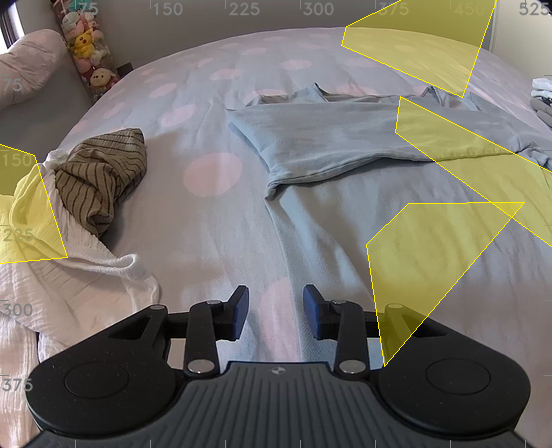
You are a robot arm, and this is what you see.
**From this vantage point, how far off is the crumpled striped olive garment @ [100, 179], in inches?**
Somewhere near 9.1 inches.

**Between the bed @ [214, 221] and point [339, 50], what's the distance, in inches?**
I get 22.4 inches.

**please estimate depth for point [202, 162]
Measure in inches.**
I'd say 11.5 inches.

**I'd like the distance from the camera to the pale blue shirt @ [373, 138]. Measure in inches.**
Somewhere near 11.0 inches.

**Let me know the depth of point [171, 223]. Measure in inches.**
Roughly 9.6 inches.

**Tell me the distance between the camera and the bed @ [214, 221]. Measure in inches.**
About 9.4 inches from the camera.

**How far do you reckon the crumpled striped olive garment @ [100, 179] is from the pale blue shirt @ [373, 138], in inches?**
Around 12.5 inches, point to point.

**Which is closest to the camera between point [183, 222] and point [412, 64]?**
Point [183, 222] is closest.

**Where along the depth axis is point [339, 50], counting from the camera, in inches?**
Depth: 20.5 inches.

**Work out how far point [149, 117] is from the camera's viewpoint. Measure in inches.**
The depth is 15.9 inches.

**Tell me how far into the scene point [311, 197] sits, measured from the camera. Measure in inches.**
9.3 inches, roughly.

